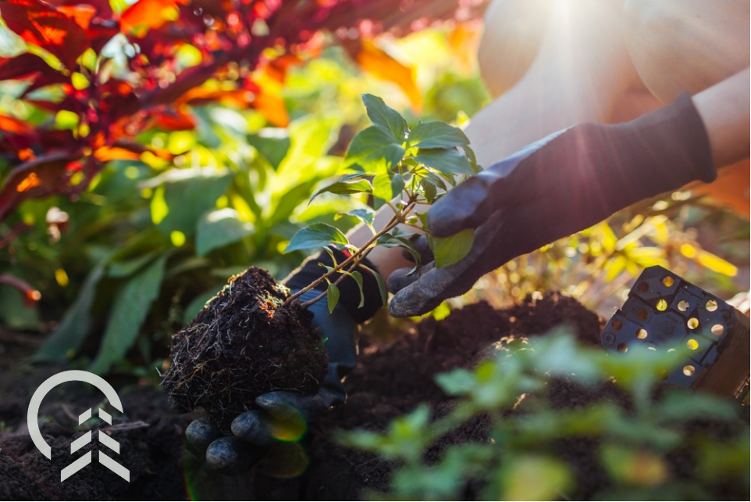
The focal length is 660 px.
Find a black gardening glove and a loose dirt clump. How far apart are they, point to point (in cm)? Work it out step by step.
Black gardening glove: at (557, 194), depth ≈ 39.9 cm
Loose dirt clump: at (244, 349), depth ≈ 40.5 cm
Difference across the image ≈ 21.1 cm
Depth difference = 40.5 - 39.9 = 0.6 cm
Total distance = sqrt(difference across the image^2 + depth difference^2) = sqrt(21.1^2 + 0.6^2) = 21.1 cm
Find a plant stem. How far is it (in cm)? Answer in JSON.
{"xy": [356, 254], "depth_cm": 41.2}
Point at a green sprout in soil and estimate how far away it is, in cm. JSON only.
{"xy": [275, 315], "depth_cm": 41.7}
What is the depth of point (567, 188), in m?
0.40
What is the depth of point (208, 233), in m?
0.60
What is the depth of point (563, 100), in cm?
51.3
